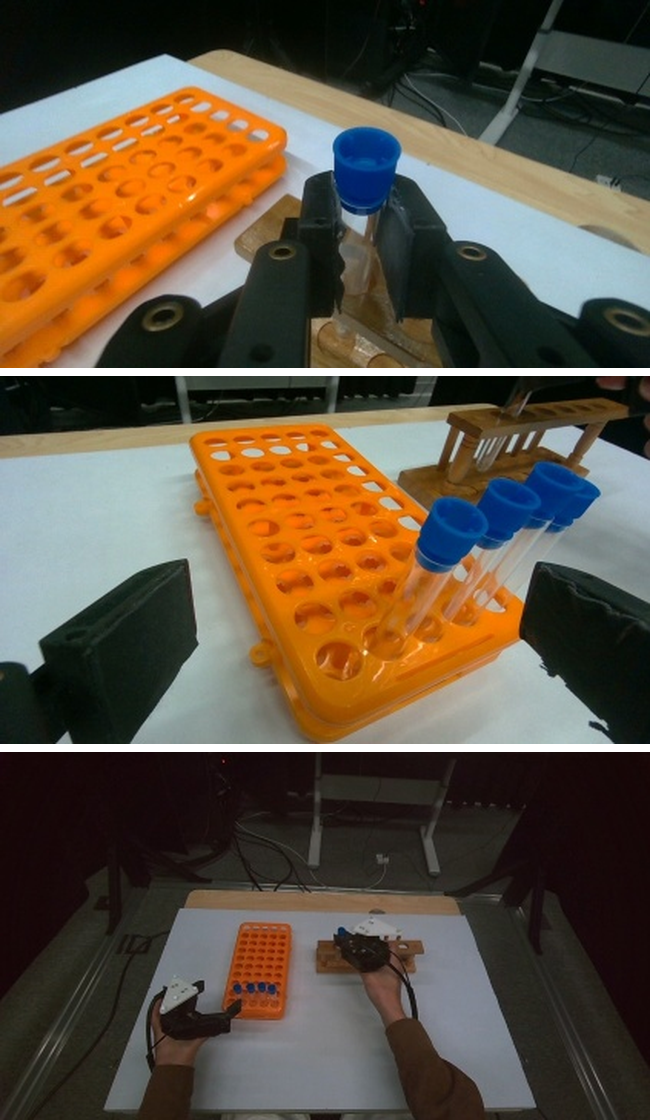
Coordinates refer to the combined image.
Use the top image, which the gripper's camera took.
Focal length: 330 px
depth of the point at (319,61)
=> 1459 mm.
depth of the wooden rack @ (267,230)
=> 139 mm.
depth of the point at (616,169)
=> 1293 mm.
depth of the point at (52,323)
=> 171 mm.
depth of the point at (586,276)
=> 224 mm.
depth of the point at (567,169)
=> 1288 mm.
